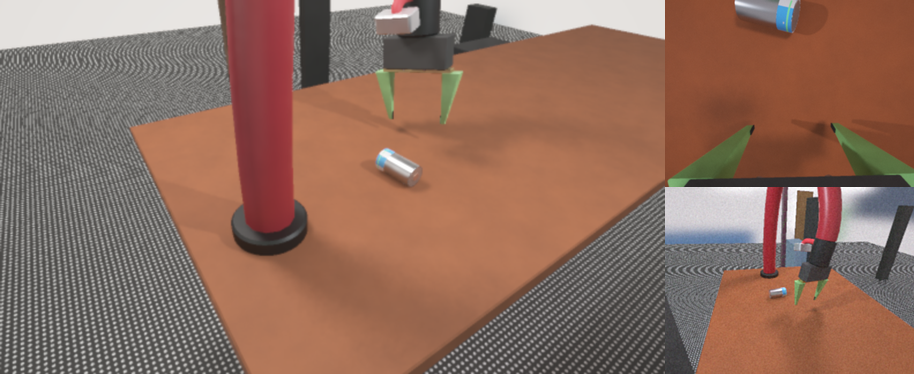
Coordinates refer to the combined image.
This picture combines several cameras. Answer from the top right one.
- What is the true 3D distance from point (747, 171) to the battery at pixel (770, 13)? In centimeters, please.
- Somewhere around 21.4 cm.
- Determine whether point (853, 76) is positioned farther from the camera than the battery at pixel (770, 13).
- Yep.
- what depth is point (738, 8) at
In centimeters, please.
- 15.1 cm or so.
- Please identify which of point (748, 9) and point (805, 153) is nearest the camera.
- Should be point (748, 9).
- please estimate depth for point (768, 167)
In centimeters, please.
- 21.3 cm.
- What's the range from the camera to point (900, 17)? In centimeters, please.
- Point (900, 17) sits about 15.3 cm away.
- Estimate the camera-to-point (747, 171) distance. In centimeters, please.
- Approximately 22.1 cm.
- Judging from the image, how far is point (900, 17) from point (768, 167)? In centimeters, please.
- Somewhere around 24.2 cm.
